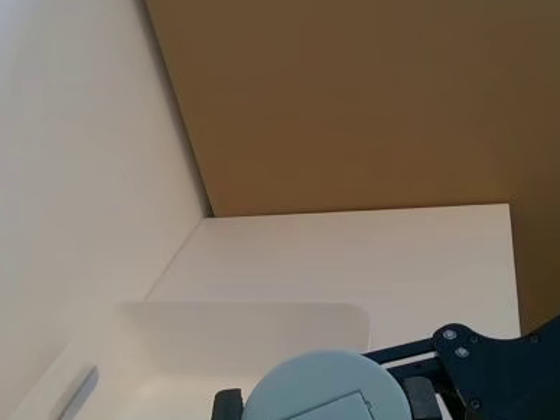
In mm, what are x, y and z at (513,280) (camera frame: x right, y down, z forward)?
(279, 85, 668)

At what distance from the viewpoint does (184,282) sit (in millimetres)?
826

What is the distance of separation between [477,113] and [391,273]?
0.793ft

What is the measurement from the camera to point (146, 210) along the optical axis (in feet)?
2.683

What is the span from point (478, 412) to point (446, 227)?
1.995 ft

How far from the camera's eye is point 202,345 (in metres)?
0.600

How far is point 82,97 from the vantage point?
2.298 ft

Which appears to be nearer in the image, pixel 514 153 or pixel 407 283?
pixel 407 283

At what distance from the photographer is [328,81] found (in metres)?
0.783

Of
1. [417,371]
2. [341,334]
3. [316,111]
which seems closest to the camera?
[417,371]

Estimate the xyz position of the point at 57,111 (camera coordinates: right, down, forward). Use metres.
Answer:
(-0.254, -0.112, 0.658)

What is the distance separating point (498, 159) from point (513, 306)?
0.232 meters

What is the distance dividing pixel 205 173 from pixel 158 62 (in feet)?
0.609

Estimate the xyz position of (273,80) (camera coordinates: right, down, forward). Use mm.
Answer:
(-9, -182, 805)

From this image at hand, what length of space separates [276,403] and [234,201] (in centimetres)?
76.8

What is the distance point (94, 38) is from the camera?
0.722 m

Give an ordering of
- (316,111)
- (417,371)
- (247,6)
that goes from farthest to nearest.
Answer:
(316,111)
(247,6)
(417,371)

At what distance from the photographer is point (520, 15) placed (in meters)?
0.672

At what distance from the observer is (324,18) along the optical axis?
0.738 metres

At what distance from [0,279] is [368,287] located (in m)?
0.418

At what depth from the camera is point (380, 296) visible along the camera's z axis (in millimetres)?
698

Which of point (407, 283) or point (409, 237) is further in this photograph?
point (409, 237)

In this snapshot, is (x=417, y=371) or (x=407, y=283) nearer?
(x=417, y=371)
